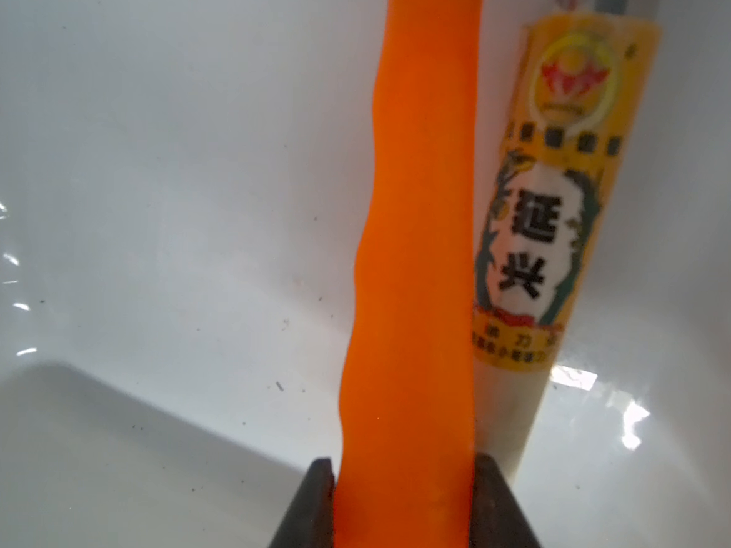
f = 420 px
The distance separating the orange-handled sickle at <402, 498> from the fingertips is 20 mm.
